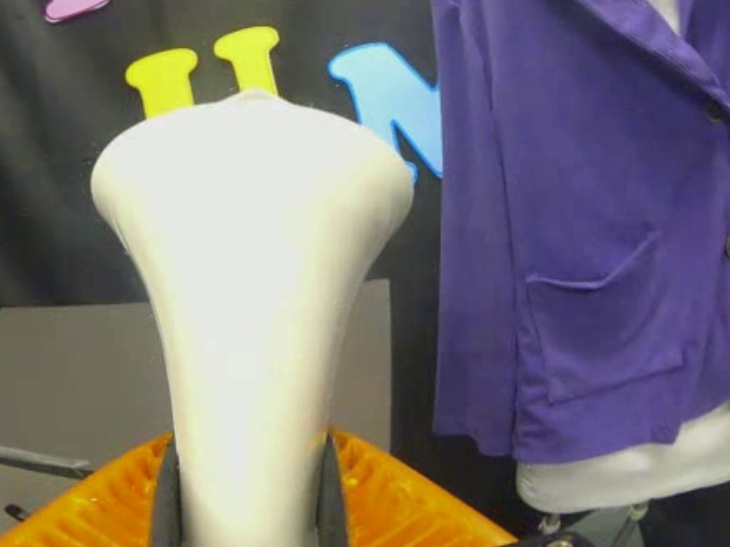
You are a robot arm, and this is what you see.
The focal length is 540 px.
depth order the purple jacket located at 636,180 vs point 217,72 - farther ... point 217,72
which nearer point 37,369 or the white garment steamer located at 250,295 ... the white garment steamer located at 250,295
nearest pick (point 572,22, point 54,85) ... point 572,22
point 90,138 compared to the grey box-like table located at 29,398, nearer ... the grey box-like table located at 29,398
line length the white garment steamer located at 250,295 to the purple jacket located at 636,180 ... 391 mm
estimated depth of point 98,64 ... 935 mm
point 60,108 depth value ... 936 mm
